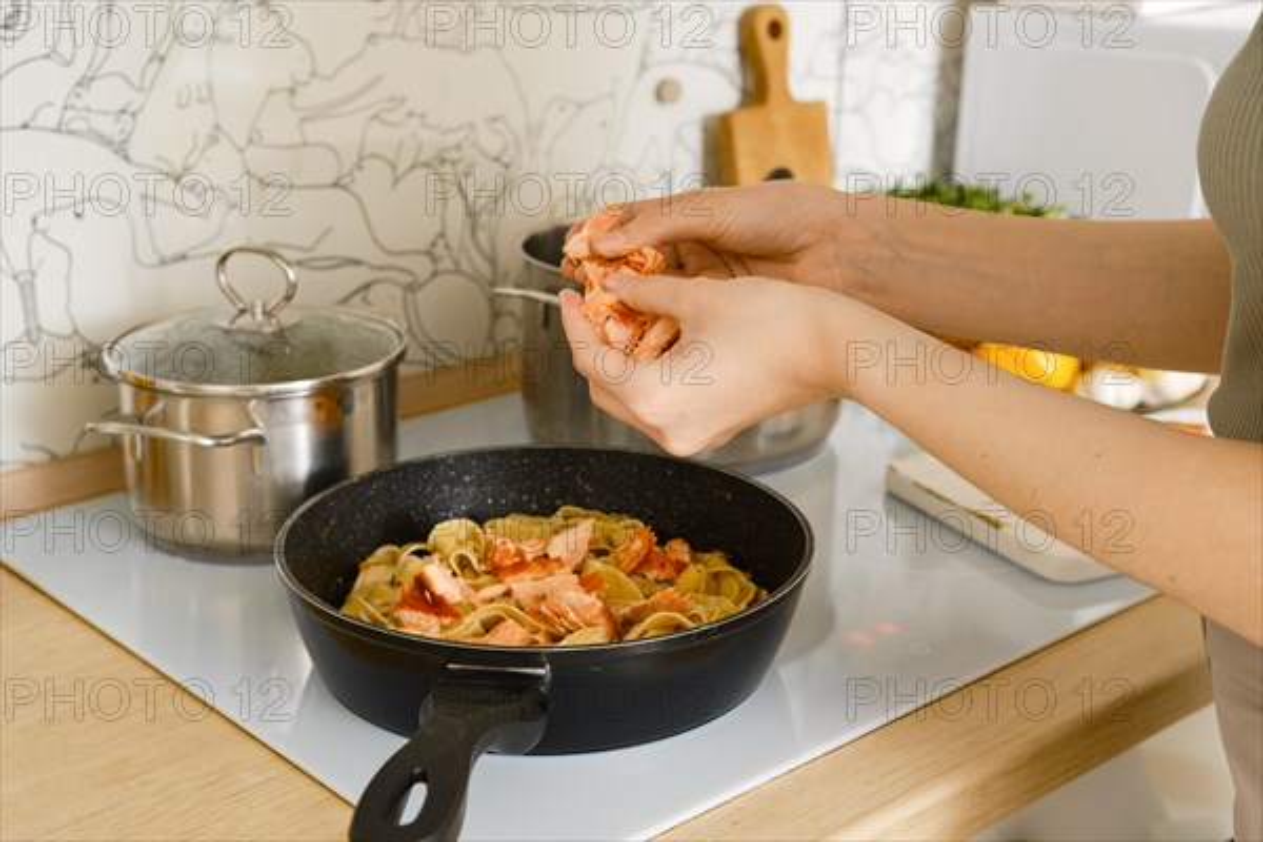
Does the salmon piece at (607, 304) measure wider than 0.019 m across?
yes
